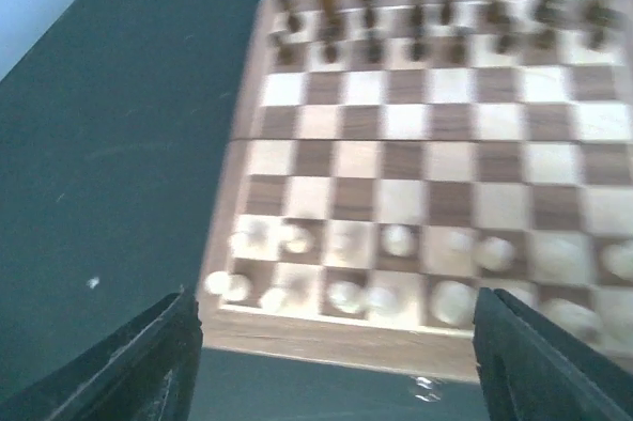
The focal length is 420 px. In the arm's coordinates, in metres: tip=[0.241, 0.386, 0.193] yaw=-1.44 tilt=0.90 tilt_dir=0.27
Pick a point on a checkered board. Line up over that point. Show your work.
Checkered board: pixel (523, 146)
Spot straight below the gripper: (386, 344)
Error right in the picture: about 0.094 m
Error up in the picture: about 0.115 m
Picture right, in the arm's axes = (cos(yaw), sin(yaw)) = (cos(-1.44), sin(-1.44)) = (0.130, -0.991)
Picture up, in the arm's axes = (-sin(yaw), cos(yaw)) = (0.991, 0.130)
Move = error right * picture right + error up * picture up = 0.094 * (0.130, -0.991) + 0.115 * (0.991, 0.130) = (0.126, -0.078) m
Target = tip + move = (0.241, 0.386) + (0.126, -0.078) = (0.367, 0.308) m
Distance to move = sqrt(0.126^2 + (-0.078)^2) = 0.148 m
Lined up before the move (within 0.02 m)? 0.148 >= 0.02, so no
